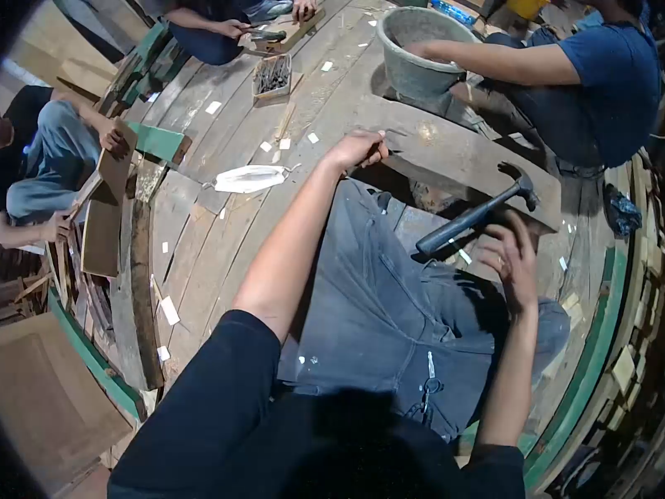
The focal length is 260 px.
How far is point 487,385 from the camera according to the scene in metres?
0.331

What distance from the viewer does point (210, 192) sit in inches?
25.96

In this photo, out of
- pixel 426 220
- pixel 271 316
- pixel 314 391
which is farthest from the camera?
pixel 426 220

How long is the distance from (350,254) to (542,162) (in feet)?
2.400

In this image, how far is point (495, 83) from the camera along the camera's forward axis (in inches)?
25.12

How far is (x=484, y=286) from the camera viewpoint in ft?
1.489

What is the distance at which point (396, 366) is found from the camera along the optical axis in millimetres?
365

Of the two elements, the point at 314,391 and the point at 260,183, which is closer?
the point at 314,391

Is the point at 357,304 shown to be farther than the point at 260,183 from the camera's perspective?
No

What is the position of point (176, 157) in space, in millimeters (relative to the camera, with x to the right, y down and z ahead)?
(-513, -294, 677)

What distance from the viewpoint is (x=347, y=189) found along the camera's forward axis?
1.291ft

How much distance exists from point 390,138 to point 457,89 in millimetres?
419

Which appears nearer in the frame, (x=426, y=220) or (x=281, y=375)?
(x=281, y=375)

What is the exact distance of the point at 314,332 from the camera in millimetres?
378

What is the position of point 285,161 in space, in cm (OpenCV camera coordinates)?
(-13.0, -24.2, 66.2)

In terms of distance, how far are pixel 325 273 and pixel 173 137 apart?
0.737 m

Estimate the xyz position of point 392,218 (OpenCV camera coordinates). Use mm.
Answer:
(147, -77, 611)

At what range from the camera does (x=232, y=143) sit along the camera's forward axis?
689mm

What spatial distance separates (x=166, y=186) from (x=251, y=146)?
1.083 ft

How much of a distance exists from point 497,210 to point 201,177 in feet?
2.604

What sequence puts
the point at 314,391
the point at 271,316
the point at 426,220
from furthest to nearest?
the point at 426,220, the point at 314,391, the point at 271,316

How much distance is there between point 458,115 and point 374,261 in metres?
0.579

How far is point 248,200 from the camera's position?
658 mm
